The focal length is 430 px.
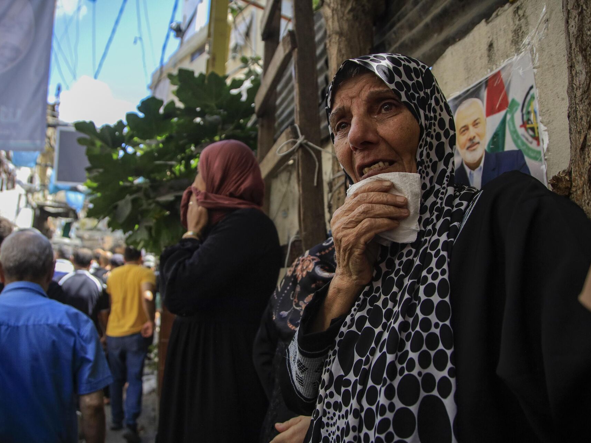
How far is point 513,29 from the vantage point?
1402mm

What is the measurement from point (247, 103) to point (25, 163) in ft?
27.1

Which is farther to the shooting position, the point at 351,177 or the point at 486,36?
the point at 486,36

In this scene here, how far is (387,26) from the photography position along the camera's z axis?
86.3 inches

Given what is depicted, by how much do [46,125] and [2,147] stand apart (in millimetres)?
482

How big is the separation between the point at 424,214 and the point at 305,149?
1312 millimetres

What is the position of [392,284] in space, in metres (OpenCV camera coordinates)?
(0.23, 0.15, 1.01)

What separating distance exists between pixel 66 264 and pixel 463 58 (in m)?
5.31

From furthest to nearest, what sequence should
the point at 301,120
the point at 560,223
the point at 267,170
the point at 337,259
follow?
the point at 267,170 → the point at 301,120 → the point at 337,259 → the point at 560,223

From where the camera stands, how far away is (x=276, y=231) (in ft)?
6.79

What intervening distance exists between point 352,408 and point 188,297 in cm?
107

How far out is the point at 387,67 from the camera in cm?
114

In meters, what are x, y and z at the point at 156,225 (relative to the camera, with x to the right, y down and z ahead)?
(-1.04, 0.03, 3.19)

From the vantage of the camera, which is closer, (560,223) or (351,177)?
(560,223)

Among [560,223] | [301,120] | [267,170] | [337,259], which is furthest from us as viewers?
[267,170]

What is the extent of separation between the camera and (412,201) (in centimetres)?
99

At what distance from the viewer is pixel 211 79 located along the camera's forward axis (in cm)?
309

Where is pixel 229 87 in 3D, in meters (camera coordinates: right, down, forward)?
(-0.50, -1.01, 3.22)

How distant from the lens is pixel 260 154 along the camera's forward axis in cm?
319

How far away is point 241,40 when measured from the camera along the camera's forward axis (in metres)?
15.9

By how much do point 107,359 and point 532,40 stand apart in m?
5.57

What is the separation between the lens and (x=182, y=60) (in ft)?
69.2

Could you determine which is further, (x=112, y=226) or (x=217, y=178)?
(x=112, y=226)
